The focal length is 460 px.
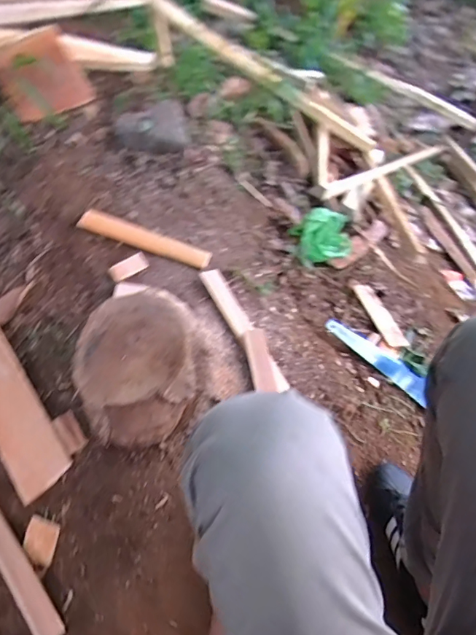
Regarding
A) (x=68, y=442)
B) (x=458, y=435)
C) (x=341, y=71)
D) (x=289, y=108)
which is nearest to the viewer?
(x=458, y=435)

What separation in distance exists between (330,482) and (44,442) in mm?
618

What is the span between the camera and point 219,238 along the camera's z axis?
3.436 ft

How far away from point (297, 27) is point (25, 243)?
4.809ft

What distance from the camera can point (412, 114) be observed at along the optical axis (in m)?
2.217

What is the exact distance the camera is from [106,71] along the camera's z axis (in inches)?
48.64

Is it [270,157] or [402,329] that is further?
[270,157]

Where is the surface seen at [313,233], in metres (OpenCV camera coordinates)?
(0.196, -0.219, 1.235)

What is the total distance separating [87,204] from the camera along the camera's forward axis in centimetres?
101.1

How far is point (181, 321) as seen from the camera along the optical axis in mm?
717

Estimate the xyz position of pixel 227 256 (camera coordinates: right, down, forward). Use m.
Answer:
(-0.024, -0.136, 1.037)

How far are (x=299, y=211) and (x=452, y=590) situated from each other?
40.96 inches

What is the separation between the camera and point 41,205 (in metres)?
1.004

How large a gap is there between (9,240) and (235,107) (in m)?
0.712

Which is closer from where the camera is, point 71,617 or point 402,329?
point 71,617

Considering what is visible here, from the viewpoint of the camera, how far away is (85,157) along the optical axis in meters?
1.084

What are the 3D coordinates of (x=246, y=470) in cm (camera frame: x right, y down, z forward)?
(0.5, 9.7, 28.5)

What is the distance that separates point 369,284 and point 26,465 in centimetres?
91.1

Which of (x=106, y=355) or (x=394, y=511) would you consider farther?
(x=394, y=511)

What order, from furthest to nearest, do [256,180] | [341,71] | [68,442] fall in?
[341,71]
[256,180]
[68,442]

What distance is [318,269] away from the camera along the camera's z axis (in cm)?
121.9

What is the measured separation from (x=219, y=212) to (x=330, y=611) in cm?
95.0

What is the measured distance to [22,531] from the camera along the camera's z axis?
28.27 inches
